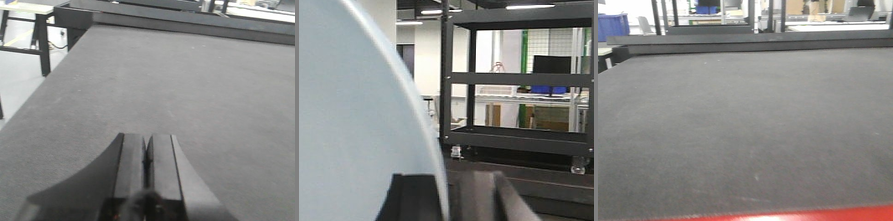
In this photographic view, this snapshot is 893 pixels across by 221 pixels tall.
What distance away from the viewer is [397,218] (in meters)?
0.091

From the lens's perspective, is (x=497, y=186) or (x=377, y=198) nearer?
(x=497, y=186)

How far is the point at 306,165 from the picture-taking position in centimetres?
14.2

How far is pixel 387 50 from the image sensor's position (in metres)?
0.108

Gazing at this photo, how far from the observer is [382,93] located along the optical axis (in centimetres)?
12.6

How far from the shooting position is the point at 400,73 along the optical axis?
0.109m

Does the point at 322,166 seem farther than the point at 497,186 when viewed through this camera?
Yes

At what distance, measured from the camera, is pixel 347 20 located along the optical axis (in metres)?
0.122

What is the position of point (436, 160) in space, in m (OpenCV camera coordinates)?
(-0.003, 0.013, 0.112)

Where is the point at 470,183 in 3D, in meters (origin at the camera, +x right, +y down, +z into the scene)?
(0.006, 0.018, 0.104)

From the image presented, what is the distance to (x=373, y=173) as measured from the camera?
135mm

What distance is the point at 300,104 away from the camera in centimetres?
14.0

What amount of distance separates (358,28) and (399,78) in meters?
0.023

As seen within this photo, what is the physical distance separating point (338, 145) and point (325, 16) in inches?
1.67

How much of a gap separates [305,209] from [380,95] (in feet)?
0.163

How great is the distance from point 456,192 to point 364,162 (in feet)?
0.145

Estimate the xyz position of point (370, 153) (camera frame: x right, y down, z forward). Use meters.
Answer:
(-0.024, 0.014, 0.134)

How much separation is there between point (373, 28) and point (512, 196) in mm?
55

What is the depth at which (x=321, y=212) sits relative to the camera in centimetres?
14.2

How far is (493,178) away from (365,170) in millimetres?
48
